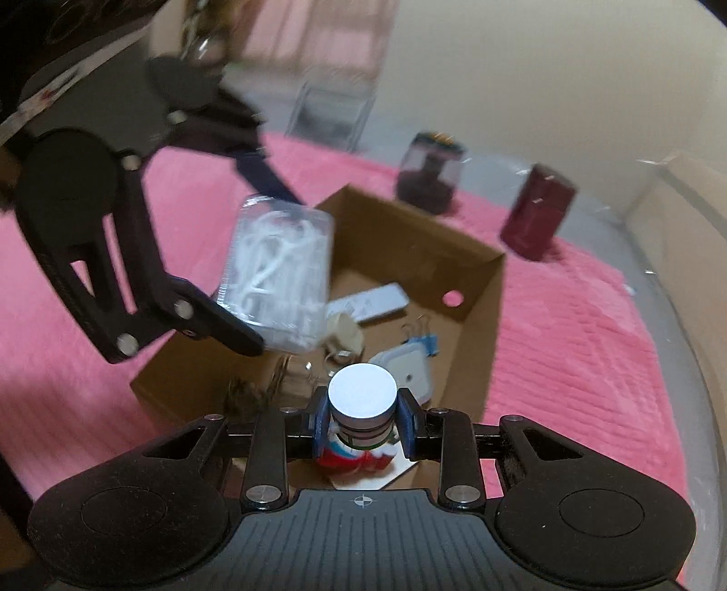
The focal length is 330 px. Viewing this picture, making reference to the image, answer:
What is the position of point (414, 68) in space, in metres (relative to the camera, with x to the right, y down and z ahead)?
(0.205, -0.974, 1.087)

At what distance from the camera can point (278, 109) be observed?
1.081 meters

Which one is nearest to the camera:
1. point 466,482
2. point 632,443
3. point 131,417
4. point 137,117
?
point 466,482

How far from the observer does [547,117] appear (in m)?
1.029

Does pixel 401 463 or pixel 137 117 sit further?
pixel 401 463

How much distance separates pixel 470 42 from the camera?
0.946 metres

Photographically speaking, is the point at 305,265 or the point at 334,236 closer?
the point at 305,265

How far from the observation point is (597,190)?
3.689 feet

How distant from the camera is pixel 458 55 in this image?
39.29 inches

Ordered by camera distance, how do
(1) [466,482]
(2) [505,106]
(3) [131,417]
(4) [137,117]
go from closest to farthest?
(1) [466,482], (4) [137,117], (3) [131,417], (2) [505,106]

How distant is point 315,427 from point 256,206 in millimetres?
131

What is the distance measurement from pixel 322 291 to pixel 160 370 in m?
0.123

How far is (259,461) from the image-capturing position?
7.0cm

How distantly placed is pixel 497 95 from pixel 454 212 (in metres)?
0.806

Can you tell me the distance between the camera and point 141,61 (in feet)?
0.312

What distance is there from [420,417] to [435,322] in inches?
13.71

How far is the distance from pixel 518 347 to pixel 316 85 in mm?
844

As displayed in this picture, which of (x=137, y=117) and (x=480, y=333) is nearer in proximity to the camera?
(x=137, y=117)

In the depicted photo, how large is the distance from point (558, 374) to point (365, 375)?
40.1 centimetres

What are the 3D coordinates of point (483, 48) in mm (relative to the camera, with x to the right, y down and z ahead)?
(462, -1010, 946)

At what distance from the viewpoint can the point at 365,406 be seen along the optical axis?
0.430 ft

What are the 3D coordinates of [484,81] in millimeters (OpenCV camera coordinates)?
(472, -901, 1034)

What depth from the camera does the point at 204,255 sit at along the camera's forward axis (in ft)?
1.457
